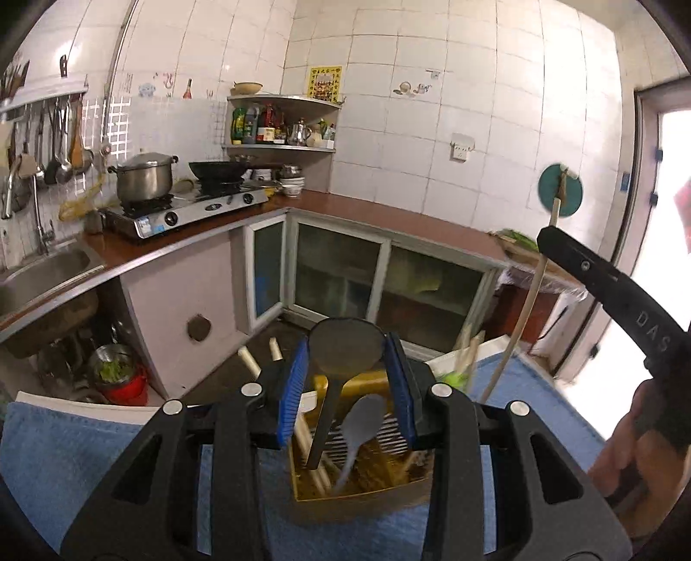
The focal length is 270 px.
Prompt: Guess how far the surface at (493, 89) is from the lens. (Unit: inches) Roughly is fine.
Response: 45 in

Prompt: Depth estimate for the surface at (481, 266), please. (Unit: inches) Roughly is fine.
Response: 42 in

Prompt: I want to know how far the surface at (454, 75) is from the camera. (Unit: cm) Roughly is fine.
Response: 121 cm

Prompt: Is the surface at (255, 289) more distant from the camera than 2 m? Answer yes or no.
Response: No

